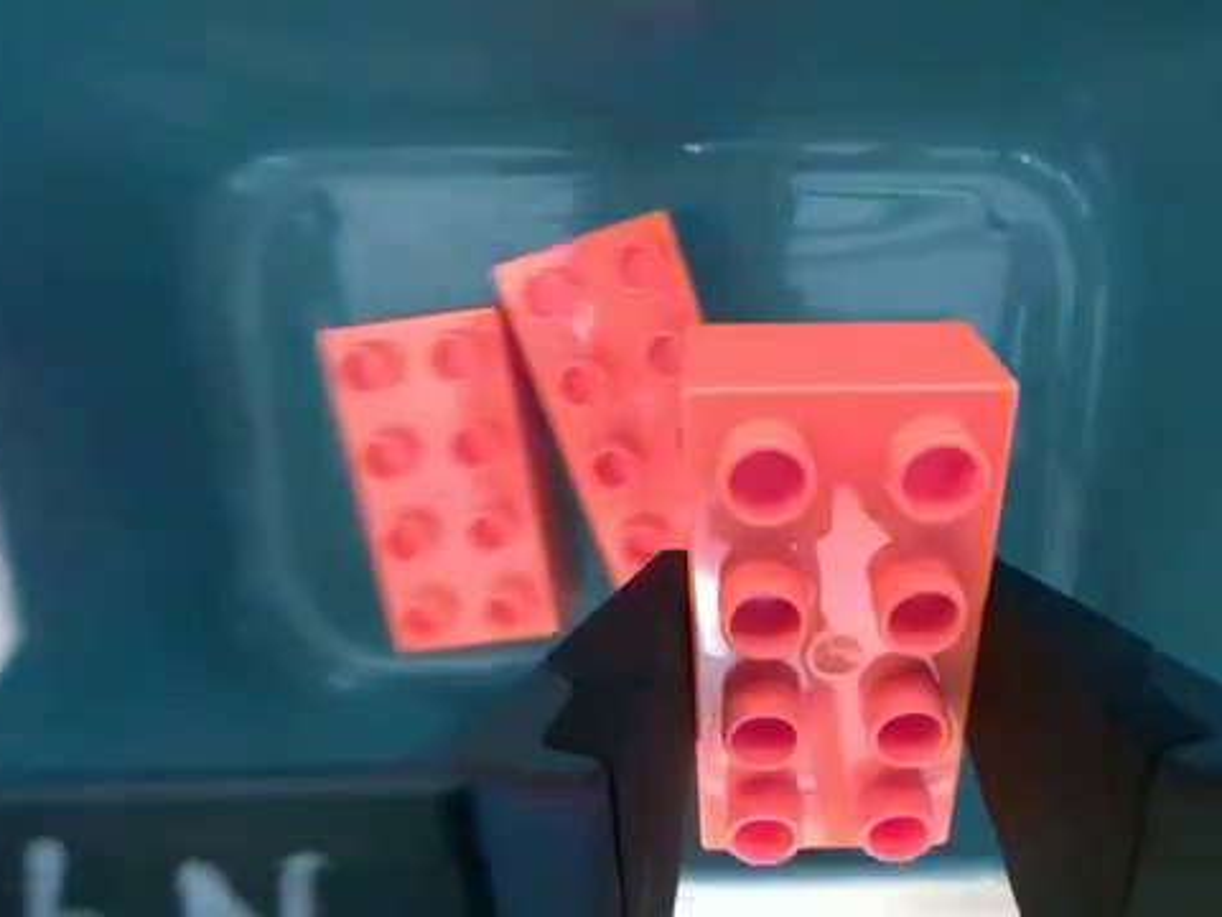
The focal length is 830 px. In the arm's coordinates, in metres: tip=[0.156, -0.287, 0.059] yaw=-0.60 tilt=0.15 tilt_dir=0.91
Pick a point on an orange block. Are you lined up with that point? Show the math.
Orange block: at (843, 485)
Going straight down, the gripper lands at: (810, 594)
Error right in the picture: about 0.000 m
Error up in the picture: about 0.022 m
Picture right, in the arm's axes = (cos(yaw), sin(yaw)) = (cos(-0.60), sin(-0.60)) = (0.825, -0.565)
Picture up, in the arm's axes = (-sin(yaw), cos(yaw)) = (0.565, 0.825)
Move = error right * picture right + error up * picture up = 0.000 * (0.825, -0.565) + 0.022 * (0.565, 0.825) = (0.012, 0.018) m
Target = tip + move = (0.156, -0.287) + (0.012, 0.018) = (0.168, -0.269) m
Distance to move = sqrt(0.012^2 + 0.018^2) = 0.022 m
Lined up (within 0.02 m)? 0.022 >= 0.02, so no
